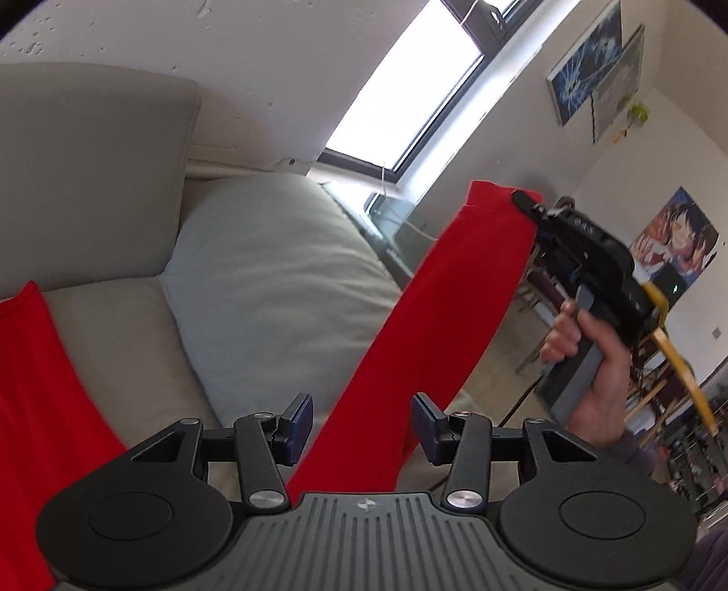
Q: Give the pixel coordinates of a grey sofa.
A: x=272, y=282
